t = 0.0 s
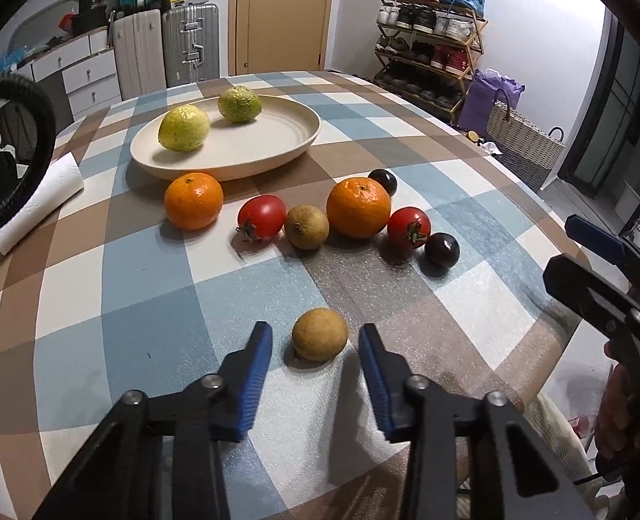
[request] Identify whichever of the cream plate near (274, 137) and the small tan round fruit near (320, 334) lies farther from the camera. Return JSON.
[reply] {"value": "cream plate"}
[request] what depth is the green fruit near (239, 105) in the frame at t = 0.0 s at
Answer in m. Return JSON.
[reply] {"value_m": 0.262}
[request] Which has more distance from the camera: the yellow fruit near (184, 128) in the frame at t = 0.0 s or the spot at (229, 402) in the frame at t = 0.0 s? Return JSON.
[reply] {"value": "yellow fruit near (184, 128) in the frame at t = 0.0 s"}
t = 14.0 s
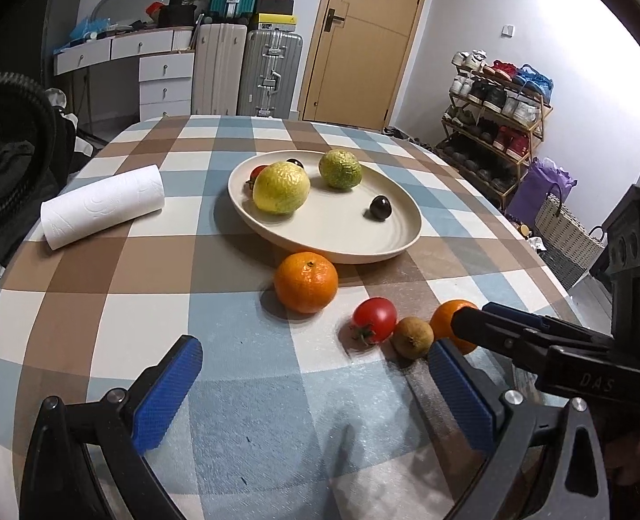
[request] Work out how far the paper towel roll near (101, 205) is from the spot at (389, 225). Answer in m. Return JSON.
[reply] {"value_m": 0.286}
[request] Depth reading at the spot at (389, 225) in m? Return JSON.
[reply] {"value_m": 0.286}
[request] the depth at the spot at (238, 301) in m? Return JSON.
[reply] {"value_m": 0.179}
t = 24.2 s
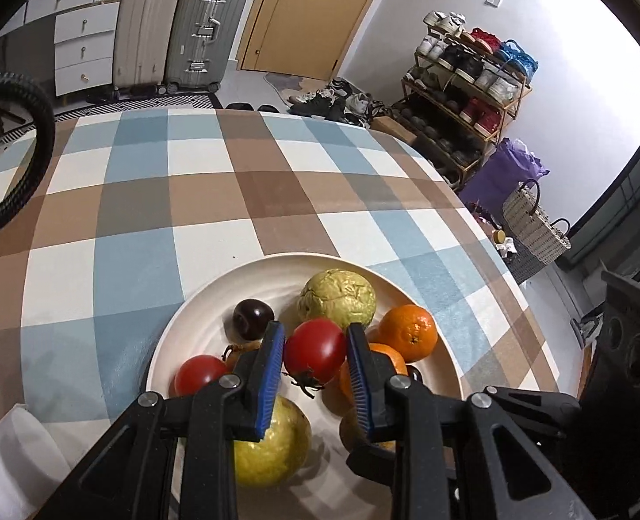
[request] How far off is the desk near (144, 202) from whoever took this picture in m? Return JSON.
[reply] {"value_m": 0.190}
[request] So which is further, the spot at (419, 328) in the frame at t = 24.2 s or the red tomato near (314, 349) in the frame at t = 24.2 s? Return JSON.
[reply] {"value": "spot at (419, 328) in the frame at t = 24.2 s"}
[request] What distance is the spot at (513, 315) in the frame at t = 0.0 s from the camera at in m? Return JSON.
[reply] {"value_m": 0.157}
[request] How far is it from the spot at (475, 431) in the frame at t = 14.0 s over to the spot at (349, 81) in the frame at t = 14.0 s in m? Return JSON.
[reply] {"value_m": 2.538}
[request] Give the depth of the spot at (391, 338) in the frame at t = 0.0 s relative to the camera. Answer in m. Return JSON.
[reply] {"value_m": 0.141}
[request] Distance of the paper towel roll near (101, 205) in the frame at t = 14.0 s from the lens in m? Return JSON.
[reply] {"value_m": 0.175}
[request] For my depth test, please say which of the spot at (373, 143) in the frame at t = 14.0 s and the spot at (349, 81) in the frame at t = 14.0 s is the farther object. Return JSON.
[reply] {"value": "spot at (349, 81) in the frame at t = 14.0 s"}
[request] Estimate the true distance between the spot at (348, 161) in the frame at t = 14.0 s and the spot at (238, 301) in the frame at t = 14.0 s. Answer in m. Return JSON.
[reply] {"value_m": 0.200}
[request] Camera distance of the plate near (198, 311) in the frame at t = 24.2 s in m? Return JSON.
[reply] {"value_m": 0.140}
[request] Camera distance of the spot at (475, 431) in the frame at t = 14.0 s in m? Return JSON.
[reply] {"value_m": 0.063}
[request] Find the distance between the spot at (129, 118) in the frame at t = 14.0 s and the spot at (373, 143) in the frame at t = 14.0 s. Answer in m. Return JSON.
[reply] {"value_m": 2.050}
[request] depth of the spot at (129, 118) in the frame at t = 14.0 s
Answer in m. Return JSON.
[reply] {"value_m": 1.506}
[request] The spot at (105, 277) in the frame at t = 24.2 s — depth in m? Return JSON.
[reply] {"value_m": 0.144}
